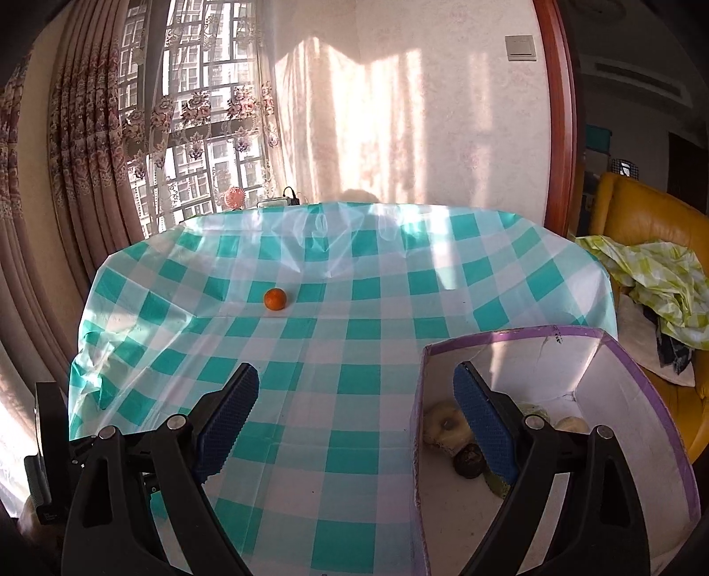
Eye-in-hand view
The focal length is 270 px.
Could you estimate how far the point at (286, 169) is from the camera?
119.7 cm

How much greater is the camera distance to the point at (449, 153) than to the point at (450, 419)?
50.9 cm

Which is further into the scene, the point at (274, 507) or the point at (345, 219)?
The point at (345, 219)

Depth reading at the point at (286, 155)?
116.0 cm

Could you estimate how far the point at (497, 227) is from the camera?
51.1 cm

